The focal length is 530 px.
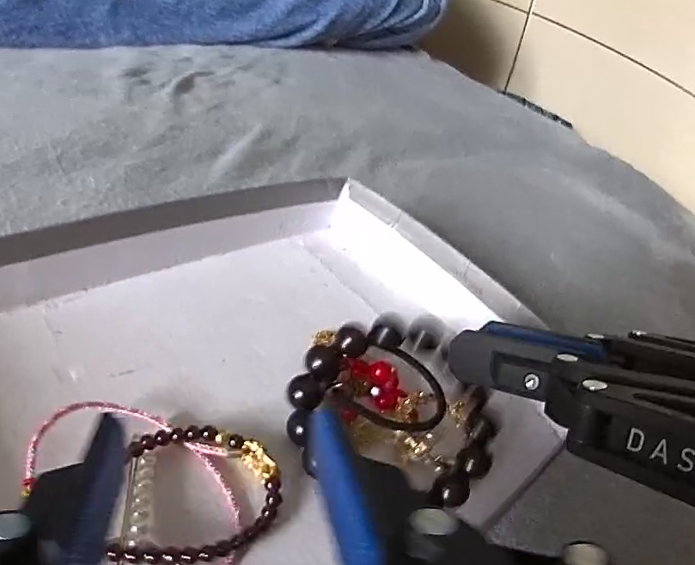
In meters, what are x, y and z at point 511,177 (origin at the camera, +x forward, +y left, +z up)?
(0.549, -0.181, 0.112)

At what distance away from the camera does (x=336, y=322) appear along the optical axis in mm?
256

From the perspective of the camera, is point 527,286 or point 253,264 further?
point 527,286

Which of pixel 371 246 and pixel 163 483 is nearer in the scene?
pixel 163 483

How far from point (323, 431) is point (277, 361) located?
11.0cm

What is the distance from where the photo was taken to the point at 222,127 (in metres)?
0.436

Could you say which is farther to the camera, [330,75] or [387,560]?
[330,75]

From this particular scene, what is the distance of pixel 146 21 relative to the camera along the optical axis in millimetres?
705

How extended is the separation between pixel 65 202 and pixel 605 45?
1.408 metres

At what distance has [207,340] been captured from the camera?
221mm

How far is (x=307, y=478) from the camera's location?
0.181 meters

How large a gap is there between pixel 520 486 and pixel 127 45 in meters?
0.781

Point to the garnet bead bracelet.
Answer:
[222,500]

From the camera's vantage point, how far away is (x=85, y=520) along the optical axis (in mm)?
73

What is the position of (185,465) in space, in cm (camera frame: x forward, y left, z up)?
(16.8, 5.4, -6.4)

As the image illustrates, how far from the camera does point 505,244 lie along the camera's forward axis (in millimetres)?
400

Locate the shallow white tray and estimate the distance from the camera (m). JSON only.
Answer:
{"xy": [83, 276], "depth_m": 0.216}

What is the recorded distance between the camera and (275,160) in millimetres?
410

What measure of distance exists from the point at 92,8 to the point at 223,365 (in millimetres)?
705
